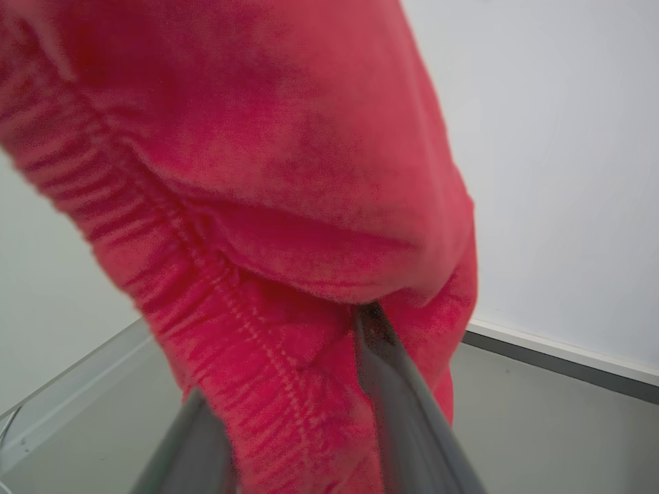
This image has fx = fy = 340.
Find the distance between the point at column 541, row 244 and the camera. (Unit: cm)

Estimated at 56.6 centimetres.

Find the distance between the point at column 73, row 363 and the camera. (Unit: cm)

Estimated at 63.2 centimetres.

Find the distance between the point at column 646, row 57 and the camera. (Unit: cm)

Estimated at 39.5 centimetres.

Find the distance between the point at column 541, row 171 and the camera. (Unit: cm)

Estimated at 51.6 centimetres.

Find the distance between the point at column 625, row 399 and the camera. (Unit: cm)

Estimated at 52.8 centimetres.

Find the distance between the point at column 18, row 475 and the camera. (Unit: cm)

Estimated at 45.7 centimetres.

